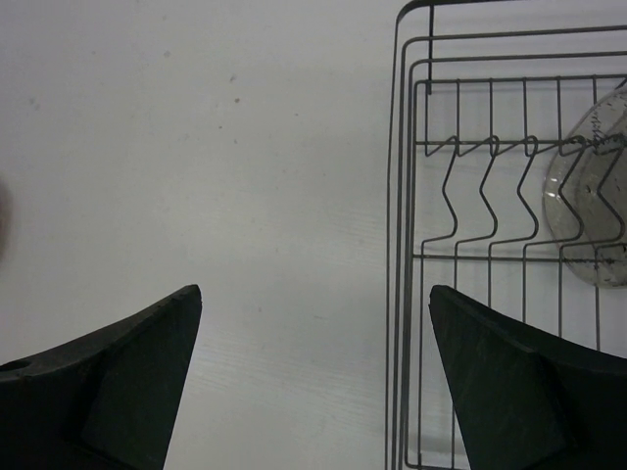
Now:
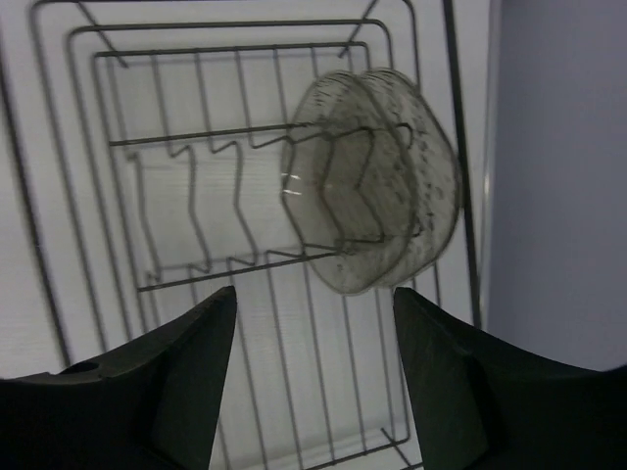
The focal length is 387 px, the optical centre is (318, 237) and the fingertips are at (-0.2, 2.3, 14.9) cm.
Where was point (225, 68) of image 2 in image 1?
[513, 97]
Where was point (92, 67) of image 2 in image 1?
[417, 89]
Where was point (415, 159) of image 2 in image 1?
out of view
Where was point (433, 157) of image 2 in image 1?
out of view
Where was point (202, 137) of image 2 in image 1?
[485, 144]
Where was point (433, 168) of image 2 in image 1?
out of view
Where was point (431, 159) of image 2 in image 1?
out of view
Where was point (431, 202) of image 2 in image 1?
out of view
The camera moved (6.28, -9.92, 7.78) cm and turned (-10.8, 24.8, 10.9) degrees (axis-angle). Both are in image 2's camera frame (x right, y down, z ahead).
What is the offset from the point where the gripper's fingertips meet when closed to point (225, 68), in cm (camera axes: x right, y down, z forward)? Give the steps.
Same point in image 1: (513, 97)
Lens distortion: small
Without the rotation = (513, 97) rotated by (10.8, -24.8, -10.9) degrees = (305, 7)
Shift in x = 305 − 225 = 80 px
Pixels from centre = 305 − 318 = -13 px
Depth = (focal length × move right − pixels from centre × move ahead) ÷ shift = (387 × 6.28 − (-13) × 7.78) ÷ 80 = (2430.36 − (-101.14)) ÷ 80 = 2531.5 ÷ 80 = 31.6 cm
Right of the camera ≈ -7.6 cm
Down from the camera ≈ -14.0 cm
From the fingertips = (right, down, depth) − fingertips = (-7.6, -14.0, 31.6) − (-0.2, 2.3, 14.9) = (-7.4, -16.3, 16.7) cm
Would the fingertips close on that exact spot? no
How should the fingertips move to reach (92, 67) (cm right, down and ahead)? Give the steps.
Same point in image 1: (417, 89)
Lens distortion: small
Without the rotation = (417, 89) rotated by (10.8, -24.8, -10.9) degrees = (208, -4)
Shift in x = 208 − 92 = 116 px
Pixels from centre = 208 − 318 = -110 px
Depth = (focal length × move right − pixels from centre × move ahead) ÷ shift = (387 × 6.28 − (-110) × 7.78) ÷ 116 = (2430.36 − (-855.8)) ÷ 116 = 3286.16 ÷ 116 = 28.3 cm
Right of the camera ≈ -16.7 cm
Down from the camera ≈ -12.7 cm
From the fingertips = (right, down, depth) − fingertips = (-16.7, -12.7, 28.3) − (-0.2, 2.3, 14.9) = (-16.5, -15.0, 13.4) cm
Would the fingertips close on that exact spot? no
